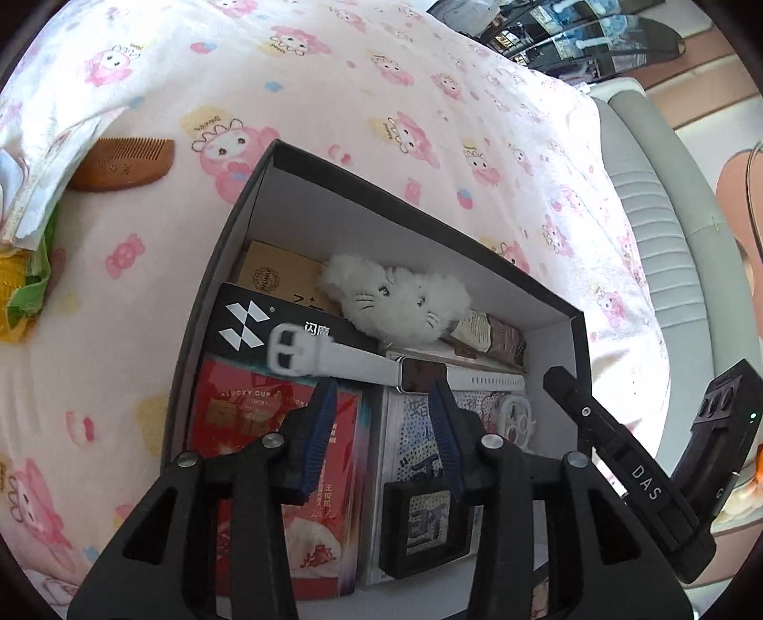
red packet visible: yes
white fluffy cat toy visible: yes
